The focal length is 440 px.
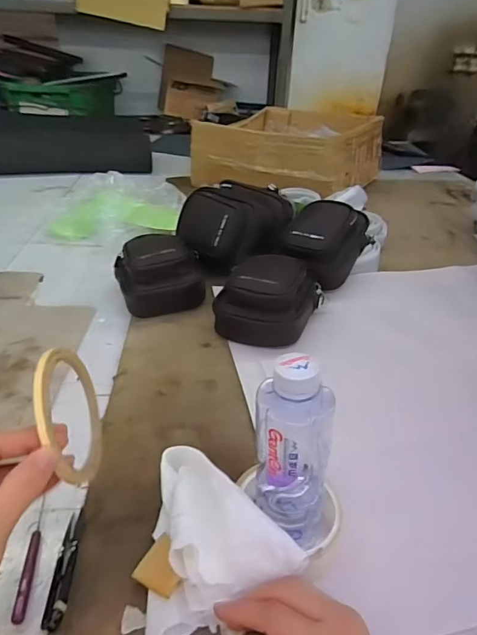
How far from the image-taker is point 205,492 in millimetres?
370

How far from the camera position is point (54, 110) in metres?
1.93

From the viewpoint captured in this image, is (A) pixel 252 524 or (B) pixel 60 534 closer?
(A) pixel 252 524

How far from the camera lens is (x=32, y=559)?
366mm

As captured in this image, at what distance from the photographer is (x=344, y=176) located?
1053mm

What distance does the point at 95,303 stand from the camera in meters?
0.72

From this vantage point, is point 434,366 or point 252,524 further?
point 434,366

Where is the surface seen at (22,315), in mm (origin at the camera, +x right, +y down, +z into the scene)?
(-327, -2, 676)

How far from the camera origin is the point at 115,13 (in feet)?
5.71

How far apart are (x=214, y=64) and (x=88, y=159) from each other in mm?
1362

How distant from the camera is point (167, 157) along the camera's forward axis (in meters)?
1.33

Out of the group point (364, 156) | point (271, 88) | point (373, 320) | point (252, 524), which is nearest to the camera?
point (252, 524)

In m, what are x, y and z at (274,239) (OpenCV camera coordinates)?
(0.064, -0.137, 0.783)

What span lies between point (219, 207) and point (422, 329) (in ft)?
1.21

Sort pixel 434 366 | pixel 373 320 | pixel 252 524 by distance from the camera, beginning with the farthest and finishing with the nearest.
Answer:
1. pixel 373 320
2. pixel 434 366
3. pixel 252 524

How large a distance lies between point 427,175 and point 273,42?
1.17 metres

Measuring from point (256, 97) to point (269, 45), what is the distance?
0.24m

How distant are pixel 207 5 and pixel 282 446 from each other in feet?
6.32

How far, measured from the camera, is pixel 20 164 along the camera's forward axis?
120.7 centimetres

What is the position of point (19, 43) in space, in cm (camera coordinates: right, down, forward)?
(-97.0, -121.4, 199.5)

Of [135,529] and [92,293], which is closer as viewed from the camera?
[135,529]

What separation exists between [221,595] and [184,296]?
443 millimetres

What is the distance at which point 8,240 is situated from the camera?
2.910 ft
